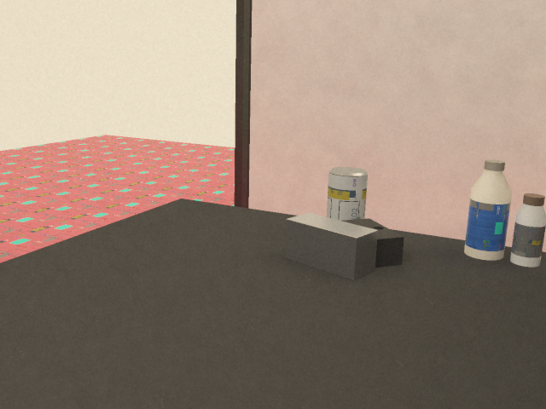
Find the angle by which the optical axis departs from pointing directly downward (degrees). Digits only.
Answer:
76
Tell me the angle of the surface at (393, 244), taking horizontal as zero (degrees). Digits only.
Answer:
90
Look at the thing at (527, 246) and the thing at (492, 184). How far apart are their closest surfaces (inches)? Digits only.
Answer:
0.4
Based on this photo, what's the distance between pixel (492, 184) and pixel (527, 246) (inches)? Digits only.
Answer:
4.3
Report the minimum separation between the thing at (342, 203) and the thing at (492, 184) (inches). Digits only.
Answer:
6.6
